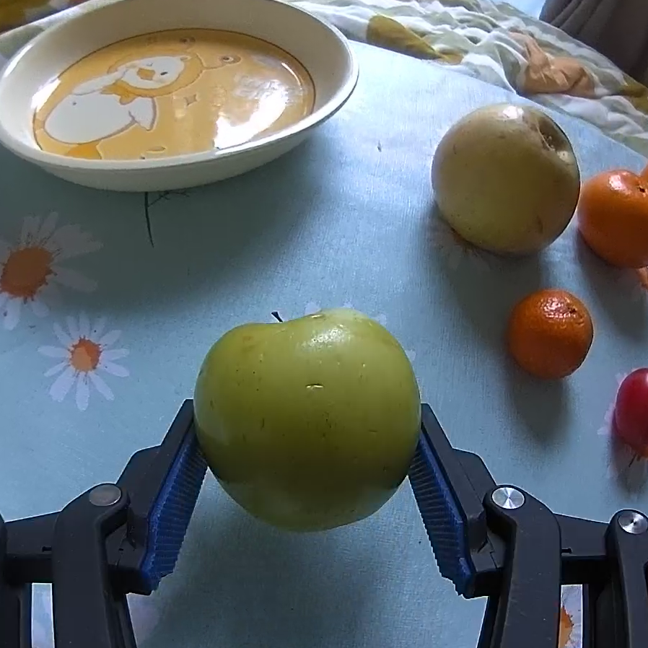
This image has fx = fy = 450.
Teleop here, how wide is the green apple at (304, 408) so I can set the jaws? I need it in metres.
0.048 meters
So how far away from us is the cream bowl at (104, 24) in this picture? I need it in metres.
0.235 meters
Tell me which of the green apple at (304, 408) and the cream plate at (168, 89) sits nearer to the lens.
the green apple
